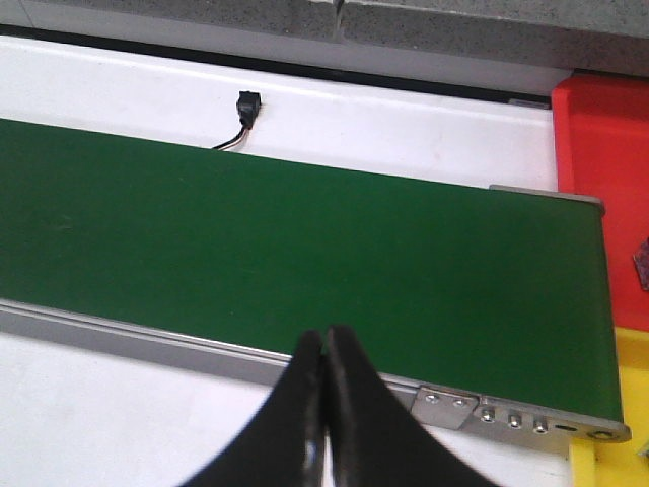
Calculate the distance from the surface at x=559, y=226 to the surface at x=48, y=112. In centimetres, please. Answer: Looks like 48.8 centimetres.
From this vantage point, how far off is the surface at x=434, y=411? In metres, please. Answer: It's roughly 0.307 metres from the lens.
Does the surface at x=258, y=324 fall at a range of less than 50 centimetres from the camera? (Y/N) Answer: Y.
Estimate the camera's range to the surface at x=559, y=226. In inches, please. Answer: Looks like 13.3 inches.
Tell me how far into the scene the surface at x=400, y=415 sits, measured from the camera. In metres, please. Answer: About 0.078 metres.
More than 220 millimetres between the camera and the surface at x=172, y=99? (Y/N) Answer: Y.
